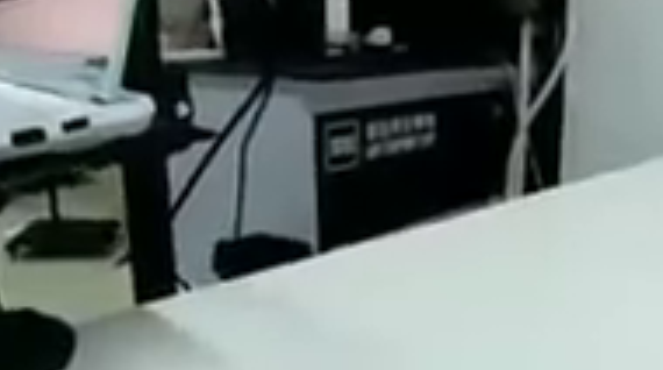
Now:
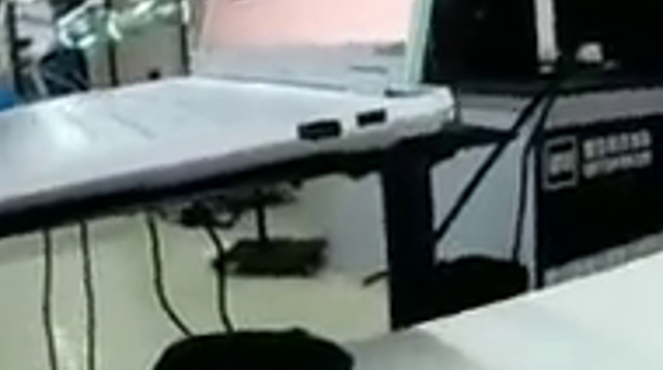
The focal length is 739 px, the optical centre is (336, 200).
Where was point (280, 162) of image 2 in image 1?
[6, 162]
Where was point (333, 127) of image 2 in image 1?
[40, 134]
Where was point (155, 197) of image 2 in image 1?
out of view
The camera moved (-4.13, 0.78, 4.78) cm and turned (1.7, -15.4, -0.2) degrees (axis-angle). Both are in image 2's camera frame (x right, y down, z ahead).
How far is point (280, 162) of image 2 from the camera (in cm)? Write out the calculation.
Same point in image 1: (6, 162)
Lens distortion: too large to triangulate
Depth ≈ 27.6 cm
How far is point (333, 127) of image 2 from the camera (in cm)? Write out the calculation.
Same point in image 1: (40, 134)
Lens distortion: too large to triangulate
Depth ≈ 27.5 cm
